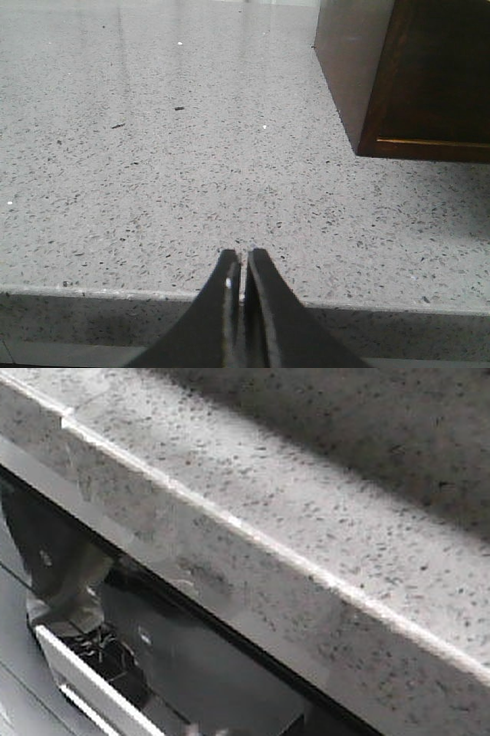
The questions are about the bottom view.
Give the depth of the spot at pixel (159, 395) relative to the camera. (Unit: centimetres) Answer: ~30.4 centimetres
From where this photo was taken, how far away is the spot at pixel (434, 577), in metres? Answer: ~0.218 metres
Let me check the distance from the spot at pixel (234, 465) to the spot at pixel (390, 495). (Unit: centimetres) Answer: ~5.5 centimetres
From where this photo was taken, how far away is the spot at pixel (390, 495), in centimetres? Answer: ~24.5 centimetres
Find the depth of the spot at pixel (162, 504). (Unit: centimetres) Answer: ~27.1 centimetres
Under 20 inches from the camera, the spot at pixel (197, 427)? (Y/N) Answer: Y
